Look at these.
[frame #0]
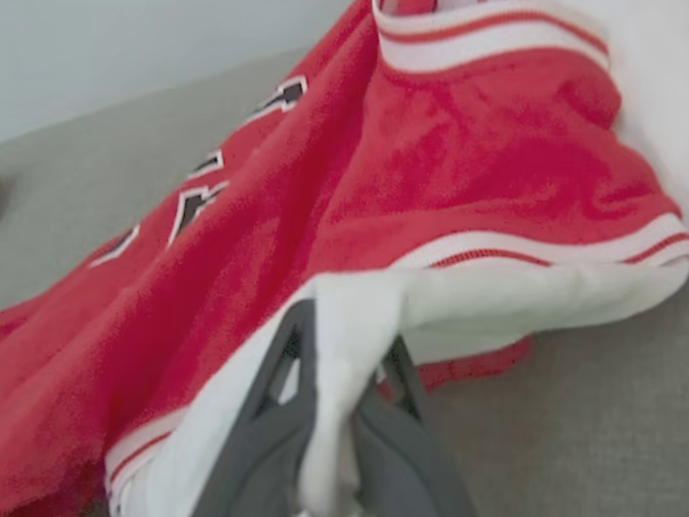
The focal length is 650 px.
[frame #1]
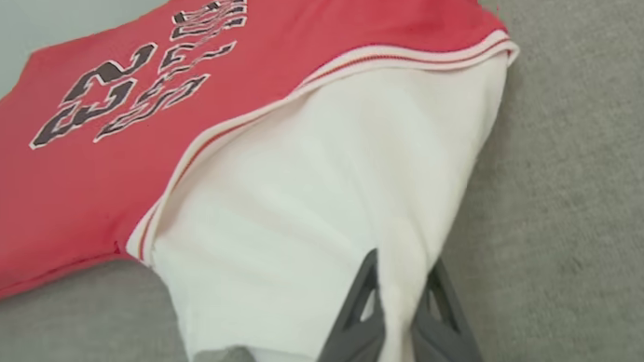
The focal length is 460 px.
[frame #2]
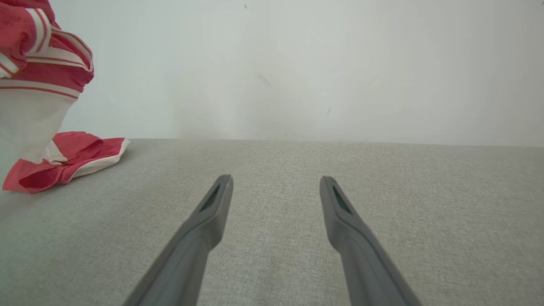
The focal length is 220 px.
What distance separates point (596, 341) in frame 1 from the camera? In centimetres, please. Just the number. 10.8
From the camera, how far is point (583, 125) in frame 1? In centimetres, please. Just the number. 13.9
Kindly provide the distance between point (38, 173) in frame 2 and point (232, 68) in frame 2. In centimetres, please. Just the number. 41.2
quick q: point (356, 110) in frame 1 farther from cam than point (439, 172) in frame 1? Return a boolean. true
